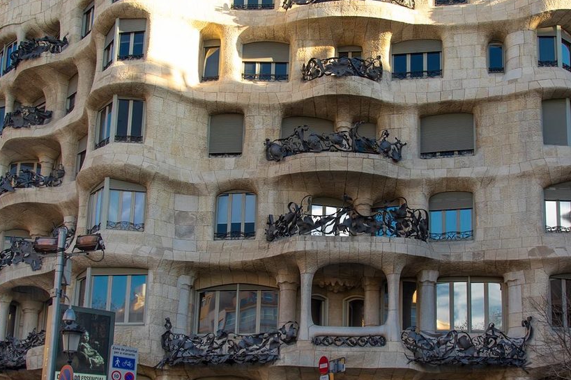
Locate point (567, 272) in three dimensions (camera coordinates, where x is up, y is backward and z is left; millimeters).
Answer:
(-3011, -34524, -10300)

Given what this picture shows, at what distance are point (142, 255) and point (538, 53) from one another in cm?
1692

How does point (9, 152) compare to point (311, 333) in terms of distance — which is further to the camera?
point (9, 152)

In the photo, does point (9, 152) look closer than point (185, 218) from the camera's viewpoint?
No

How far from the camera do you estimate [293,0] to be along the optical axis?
37726mm

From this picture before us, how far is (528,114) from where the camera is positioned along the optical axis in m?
35.7

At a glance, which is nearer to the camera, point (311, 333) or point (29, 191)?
point (311, 333)

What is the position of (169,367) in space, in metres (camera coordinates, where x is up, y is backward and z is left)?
(-6.29, -33.88, 4.11)

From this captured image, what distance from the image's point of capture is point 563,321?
33439 millimetres

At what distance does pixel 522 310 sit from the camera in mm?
34029

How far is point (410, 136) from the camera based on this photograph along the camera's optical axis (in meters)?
36.7

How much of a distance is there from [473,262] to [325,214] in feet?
18.7

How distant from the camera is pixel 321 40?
37.8 metres

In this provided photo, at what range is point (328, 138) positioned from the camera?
35038 millimetres

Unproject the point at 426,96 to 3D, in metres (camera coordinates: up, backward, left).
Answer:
(3.64, -36.72, -5.46)

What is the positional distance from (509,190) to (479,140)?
2.47 metres

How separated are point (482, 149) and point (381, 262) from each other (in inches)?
252

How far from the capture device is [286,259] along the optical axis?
113 ft

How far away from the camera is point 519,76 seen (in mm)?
35906

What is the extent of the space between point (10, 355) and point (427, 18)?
20.9m

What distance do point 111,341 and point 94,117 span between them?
14.9 metres
